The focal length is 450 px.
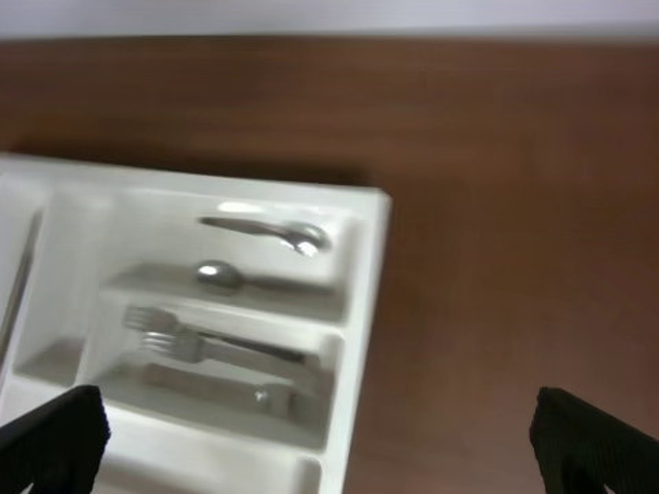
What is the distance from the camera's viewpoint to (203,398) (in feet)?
1.388

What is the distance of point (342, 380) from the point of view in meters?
0.358

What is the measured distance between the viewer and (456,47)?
1.456 feet

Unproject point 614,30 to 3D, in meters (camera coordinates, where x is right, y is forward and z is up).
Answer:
(0.258, 0.408, 0.196)

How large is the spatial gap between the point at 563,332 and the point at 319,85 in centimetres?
32.9

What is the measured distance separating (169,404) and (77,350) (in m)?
0.133

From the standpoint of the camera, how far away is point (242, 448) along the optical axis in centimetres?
40.8

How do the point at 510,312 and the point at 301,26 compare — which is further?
the point at 301,26

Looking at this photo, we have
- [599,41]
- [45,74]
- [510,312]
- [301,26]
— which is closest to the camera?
[510,312]

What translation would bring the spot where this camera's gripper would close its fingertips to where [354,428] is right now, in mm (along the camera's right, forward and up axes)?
(26, 299, -126)

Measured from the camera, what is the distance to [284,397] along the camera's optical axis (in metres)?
0.406

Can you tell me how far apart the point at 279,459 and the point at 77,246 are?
0.311 m

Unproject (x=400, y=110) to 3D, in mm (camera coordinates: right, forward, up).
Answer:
(70, 443, 135)

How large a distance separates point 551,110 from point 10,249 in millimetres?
579

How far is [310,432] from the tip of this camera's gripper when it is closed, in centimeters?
30.3

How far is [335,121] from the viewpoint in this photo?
454 mm

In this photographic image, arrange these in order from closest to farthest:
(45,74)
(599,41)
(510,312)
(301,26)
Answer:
1. (510,312)
2. (599,41)
3. (301,26)
4. (45,74)

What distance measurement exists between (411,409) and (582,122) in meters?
0.298

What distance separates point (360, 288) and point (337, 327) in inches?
1.47

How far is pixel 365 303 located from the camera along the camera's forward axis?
1.192 ft

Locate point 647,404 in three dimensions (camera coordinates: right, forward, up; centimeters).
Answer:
(24.9, 35.5, -12.3)

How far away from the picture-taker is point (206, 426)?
1.249 ft

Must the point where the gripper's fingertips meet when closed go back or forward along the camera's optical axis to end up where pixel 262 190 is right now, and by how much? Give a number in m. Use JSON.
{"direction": "forward", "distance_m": 0.305}

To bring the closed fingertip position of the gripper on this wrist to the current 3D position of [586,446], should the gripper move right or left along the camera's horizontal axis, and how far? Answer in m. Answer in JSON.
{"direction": "right", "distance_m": 0.048}

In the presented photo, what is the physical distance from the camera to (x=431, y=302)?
0.402m

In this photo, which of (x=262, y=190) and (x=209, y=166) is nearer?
(x=262, y=190)

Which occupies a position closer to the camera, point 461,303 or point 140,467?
point 461,303
